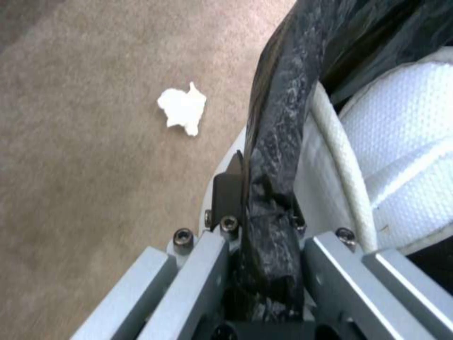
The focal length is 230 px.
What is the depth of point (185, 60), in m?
0.543
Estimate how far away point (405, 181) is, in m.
0.151
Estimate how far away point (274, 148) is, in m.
0.084
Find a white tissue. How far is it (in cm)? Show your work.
Pixel: (183, 107)
Endpoints: (157, 100), (203, 111)
Apparent size = √((203 − 157)² + (111 − 100)²) = 47 px
Real size ≈ 9.5 cm
Distance from the camera = focal length × real size / apparent size = 230 × 9.5 / 47 = 46.5 cm
